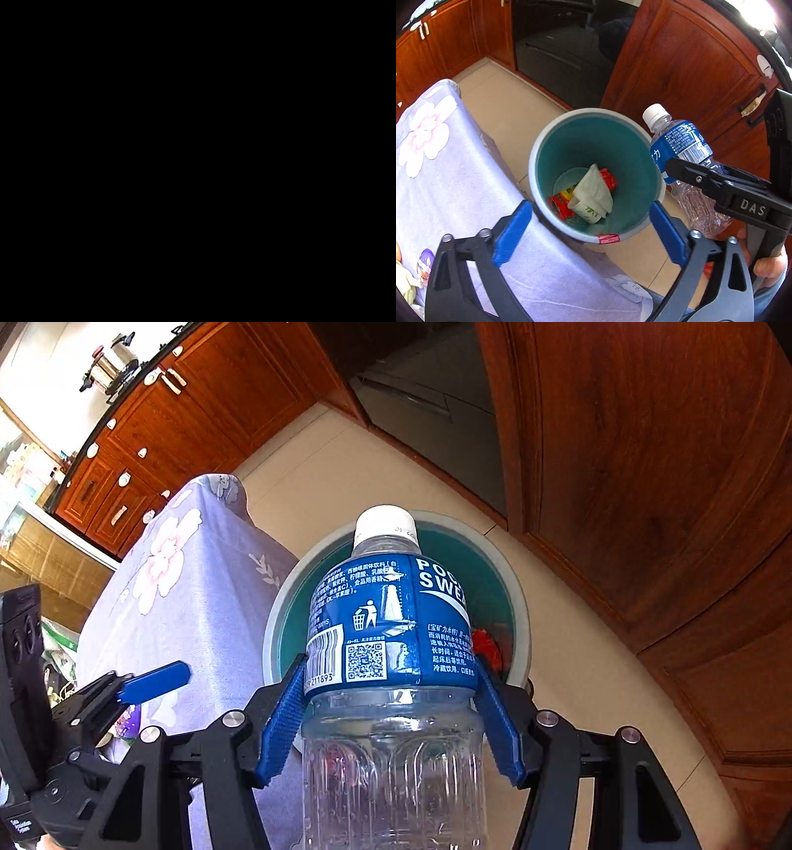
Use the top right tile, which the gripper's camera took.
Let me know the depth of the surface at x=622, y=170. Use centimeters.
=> about 38.7 centimeters
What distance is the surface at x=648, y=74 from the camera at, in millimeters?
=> about 339 millimeters
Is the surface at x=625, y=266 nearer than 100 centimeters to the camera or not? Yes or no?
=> yes
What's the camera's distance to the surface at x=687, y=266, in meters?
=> about 0.044 meters
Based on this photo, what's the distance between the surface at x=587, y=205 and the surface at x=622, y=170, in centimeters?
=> about 12.9 centimeters
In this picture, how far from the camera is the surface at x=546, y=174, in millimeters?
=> about 312 millimeters
